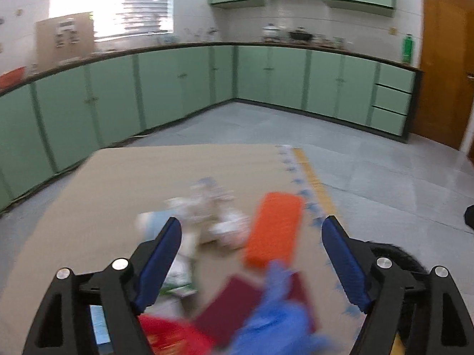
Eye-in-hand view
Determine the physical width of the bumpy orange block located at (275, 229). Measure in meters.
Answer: The bumpy orange block located at (275, 229): about 0.062 m.
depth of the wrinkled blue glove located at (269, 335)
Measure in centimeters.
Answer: Close to 12.3 cm.
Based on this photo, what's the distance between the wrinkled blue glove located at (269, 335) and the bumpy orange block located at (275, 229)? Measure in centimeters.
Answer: ~15.6 cm
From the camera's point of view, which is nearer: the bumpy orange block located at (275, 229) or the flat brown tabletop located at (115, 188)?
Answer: the bumpy orange block
